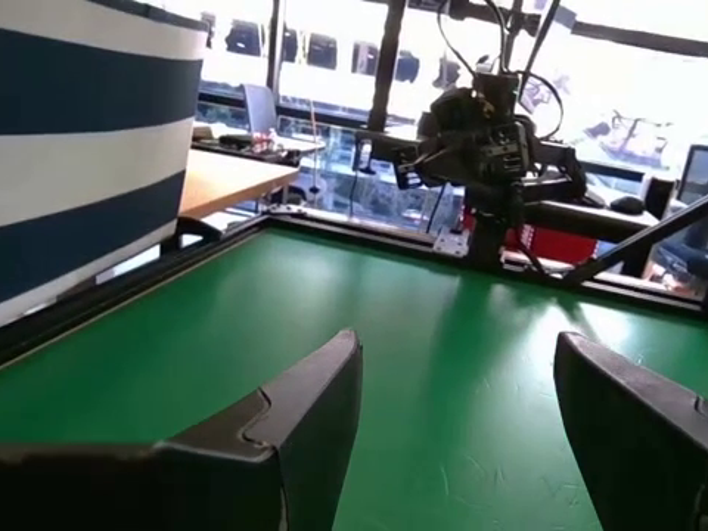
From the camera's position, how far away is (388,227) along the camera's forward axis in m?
0.861

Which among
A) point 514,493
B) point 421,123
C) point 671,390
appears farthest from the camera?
point 421,123

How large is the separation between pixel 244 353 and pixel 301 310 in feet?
0.358

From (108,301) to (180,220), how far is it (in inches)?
8.23

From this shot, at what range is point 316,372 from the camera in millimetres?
83

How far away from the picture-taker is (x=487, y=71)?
61.1 centimetres

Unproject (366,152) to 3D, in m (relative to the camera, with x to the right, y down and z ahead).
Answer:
(0.036, -0.301, 1.282)

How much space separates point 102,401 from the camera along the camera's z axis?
37.2 centimetres

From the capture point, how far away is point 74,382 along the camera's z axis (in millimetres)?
389

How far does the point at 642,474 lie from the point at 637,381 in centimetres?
1.5

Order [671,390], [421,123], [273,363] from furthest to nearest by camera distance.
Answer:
[421,123], [273,363], [671,390]

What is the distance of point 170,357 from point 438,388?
0.242 m

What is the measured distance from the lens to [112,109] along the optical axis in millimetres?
448

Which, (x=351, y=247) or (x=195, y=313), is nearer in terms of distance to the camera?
(x=195, y=313)

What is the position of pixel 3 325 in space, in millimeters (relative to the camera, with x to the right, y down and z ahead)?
(-286, 49, 419)

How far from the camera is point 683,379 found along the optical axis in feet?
1.650

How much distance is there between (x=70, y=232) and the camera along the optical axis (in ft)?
1.478

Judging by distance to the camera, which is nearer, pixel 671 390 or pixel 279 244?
pixel 671 390

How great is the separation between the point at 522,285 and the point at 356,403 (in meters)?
0.680

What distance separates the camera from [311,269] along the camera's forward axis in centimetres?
67.1

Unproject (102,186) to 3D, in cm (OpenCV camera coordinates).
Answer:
(-23.4, -7.4, 47.1)

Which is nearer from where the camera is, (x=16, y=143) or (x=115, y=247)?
(x=16, y=143)

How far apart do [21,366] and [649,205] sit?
2626 mm
